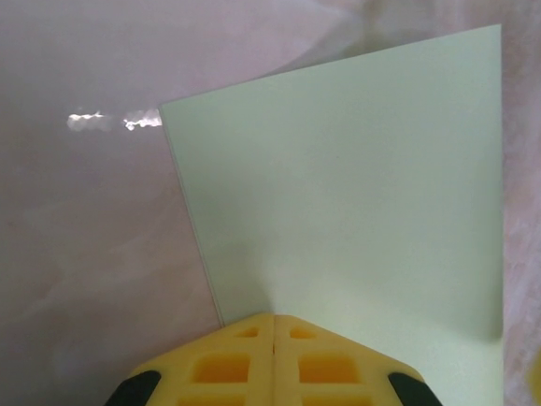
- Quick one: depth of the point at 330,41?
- 3.3 inches
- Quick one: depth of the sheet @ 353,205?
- 3.7 inches
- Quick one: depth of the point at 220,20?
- 2.7 inches
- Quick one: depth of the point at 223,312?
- 3.3 inches
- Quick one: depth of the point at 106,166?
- 2.4 inches
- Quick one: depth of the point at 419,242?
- 4.4 inches
